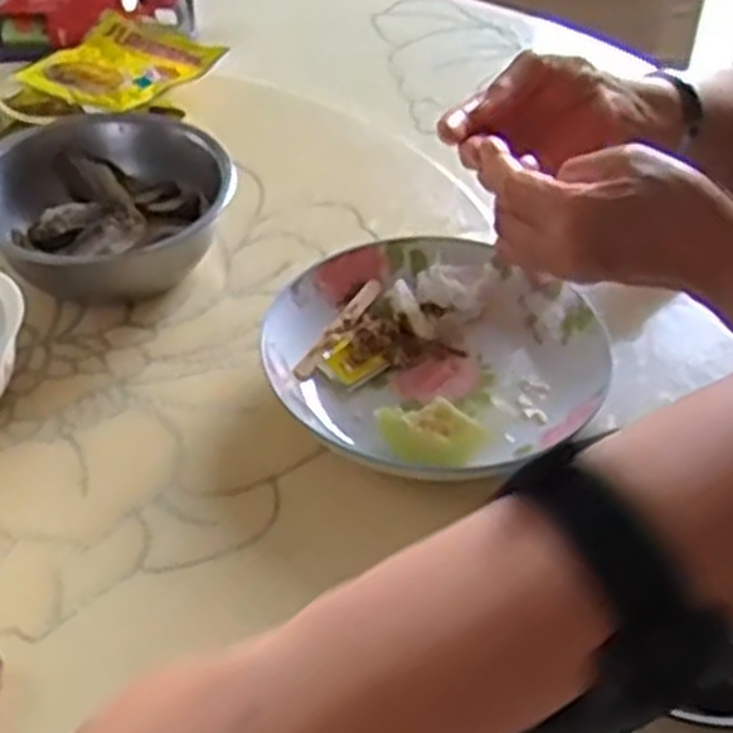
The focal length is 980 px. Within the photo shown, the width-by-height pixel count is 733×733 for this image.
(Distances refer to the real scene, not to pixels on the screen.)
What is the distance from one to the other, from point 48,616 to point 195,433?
0.429 feet

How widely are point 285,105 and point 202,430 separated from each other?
1.085 ft

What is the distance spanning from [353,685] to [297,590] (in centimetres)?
24.5

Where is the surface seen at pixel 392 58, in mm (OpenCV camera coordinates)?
(23, -270, 887)

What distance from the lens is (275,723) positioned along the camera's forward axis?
0.224 meters

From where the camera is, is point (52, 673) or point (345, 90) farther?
point (345, 90)

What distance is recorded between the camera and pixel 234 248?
2.196 feet

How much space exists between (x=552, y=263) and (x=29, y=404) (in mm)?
303

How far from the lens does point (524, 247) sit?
20.25 inches

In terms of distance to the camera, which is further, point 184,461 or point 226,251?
point 226,251

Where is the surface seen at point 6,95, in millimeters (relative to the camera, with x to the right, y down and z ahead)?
(-267, -200, 750)

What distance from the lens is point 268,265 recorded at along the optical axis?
2.136 feet

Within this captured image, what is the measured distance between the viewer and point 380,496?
1.647 feet

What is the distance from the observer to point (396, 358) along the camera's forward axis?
22.70 inches

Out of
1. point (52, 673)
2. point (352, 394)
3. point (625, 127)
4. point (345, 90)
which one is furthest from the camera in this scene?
point (345, 90)

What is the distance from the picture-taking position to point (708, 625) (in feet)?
0.761

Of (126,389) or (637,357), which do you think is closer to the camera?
(126,389)

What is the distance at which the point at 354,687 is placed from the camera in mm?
227

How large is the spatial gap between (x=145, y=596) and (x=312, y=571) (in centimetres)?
8.3

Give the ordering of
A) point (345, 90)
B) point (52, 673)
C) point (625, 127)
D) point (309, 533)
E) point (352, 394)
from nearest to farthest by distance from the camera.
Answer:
point (52, 673), point (309, 533), point (352, 394), point (625, 127), point (345, 90)

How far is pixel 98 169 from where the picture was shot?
26.68 inches

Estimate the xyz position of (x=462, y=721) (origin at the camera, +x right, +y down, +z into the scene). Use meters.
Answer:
(0.023, 0.083, 0.225)

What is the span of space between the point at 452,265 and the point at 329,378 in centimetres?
10.8
